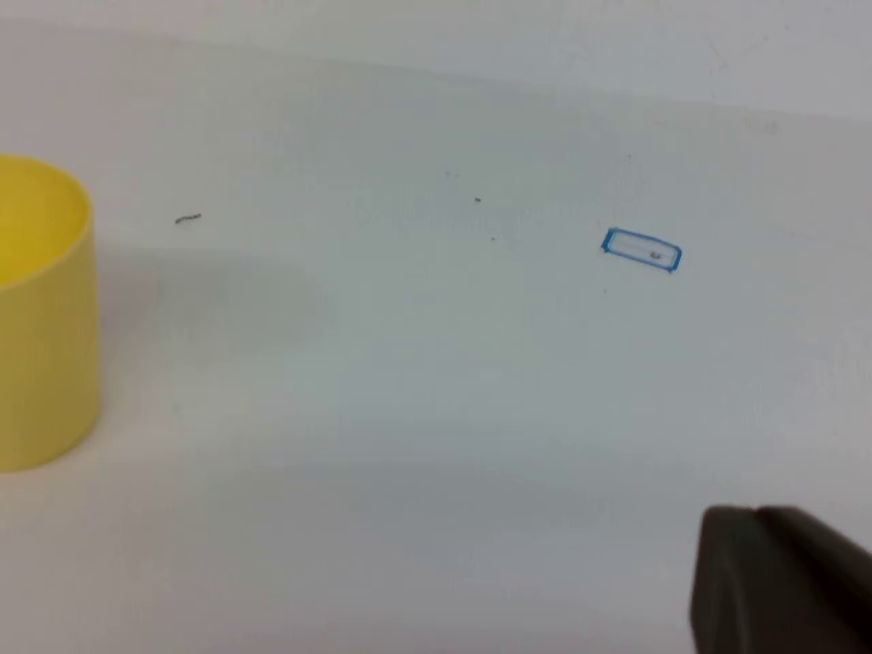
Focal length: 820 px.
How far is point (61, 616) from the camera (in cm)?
23.6
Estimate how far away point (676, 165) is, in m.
0.444
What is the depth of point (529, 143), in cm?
44.7
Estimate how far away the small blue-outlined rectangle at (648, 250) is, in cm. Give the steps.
True size ≈ 3.6 cm
Edge pixels: (605, 236), (680, 261)
Size in the image = sqrt((680 - 605)^2 + (261 - 236)^2) = 79 px
Depth = focal length * true size / size in the image = 820 * 3.6 / 79 = 37.4 cm
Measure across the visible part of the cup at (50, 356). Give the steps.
True size ≈ 9.7 cm
Edge pixels: (50, 165), (50, 461)
Size in the image = 461 - 165 = 296 px
